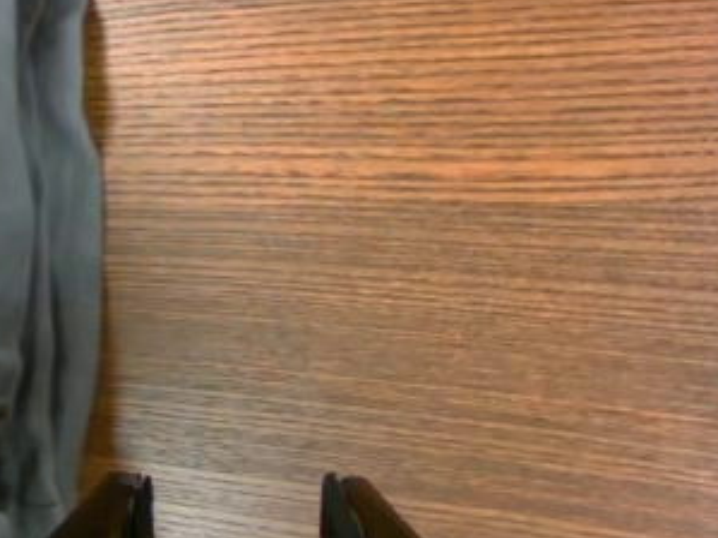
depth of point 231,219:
0.22 m
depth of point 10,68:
0.22 m
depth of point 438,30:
0.20 m
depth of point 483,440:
0.22 m
